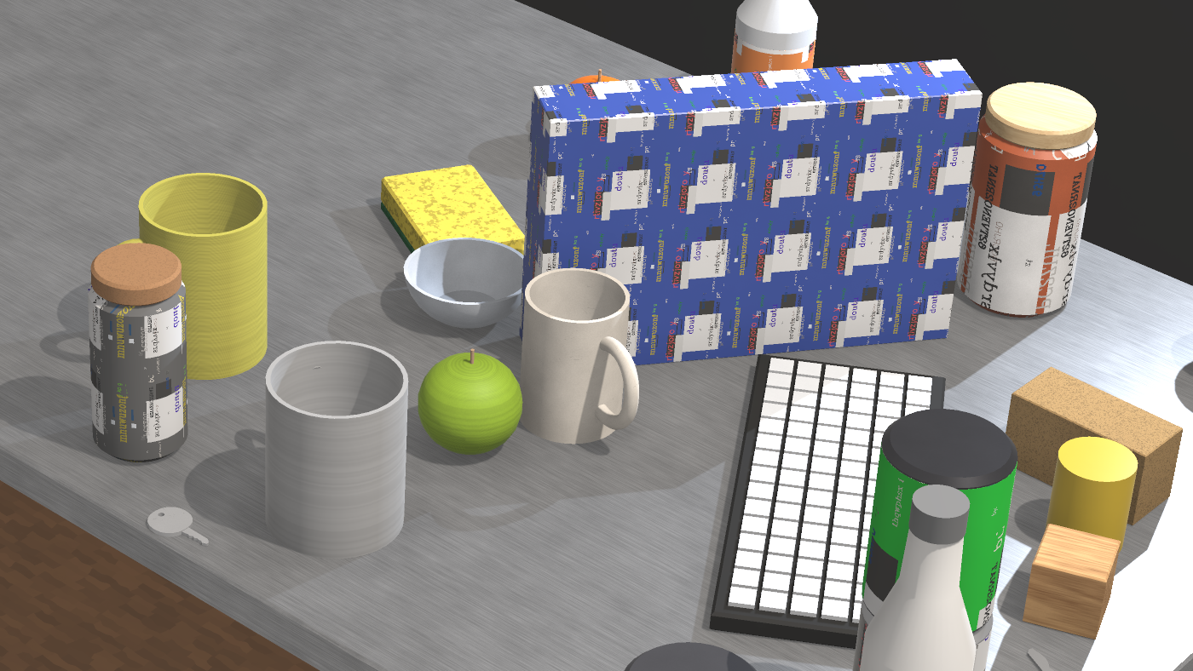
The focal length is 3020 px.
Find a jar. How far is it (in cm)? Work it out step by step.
Pixel: (138, 352)
Edges: (135, 243), (140, 461)
Size in the image = sqrt((140 - 135)^2 + (461 - 243)^2) = 218 px
Real size ≈ 14.3 cm
Depth = focal length * real size / size in the image = 3020 * 14.3 / 218 = 198.1 cm
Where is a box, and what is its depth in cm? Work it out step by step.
Pixel: (759, 203)
Edges: (525, 229), (966, 201)
Size in the image = sqrt((966 - 525)^2 + (229 - 201)^2) = 442 px
Real size ≈ 30.7 cm
Depth = focal length * real size / size in the image = 3020 * 30.7 / 442 = 209.8 cm
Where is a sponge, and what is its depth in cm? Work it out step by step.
Pixel: (446, 208)
Edges: (381, 208), (504, 209)
Size in the image = sqrt((504 - 381)^2 + (209 - 208)^2) = 123 px
Real size ≈ 9.5 cm
Depth = focal length * real size / size in the image = 3020 * 9.5 / 123 = 233.3 cm
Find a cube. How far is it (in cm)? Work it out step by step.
Pixel: (1071, 581)
Edges: (1058, 629), (1083, 532)
Size in the image = sqrt((1083 - 1058)^2 + (629 - 532)^2) = 100 px
Real size ≈ 6.2 cm
Depth = focal length * real size / size in the image = 3020 * 6.2 / 100 = 187.2 cm
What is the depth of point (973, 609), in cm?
165.9
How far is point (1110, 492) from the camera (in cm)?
189.8
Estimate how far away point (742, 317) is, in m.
2.089
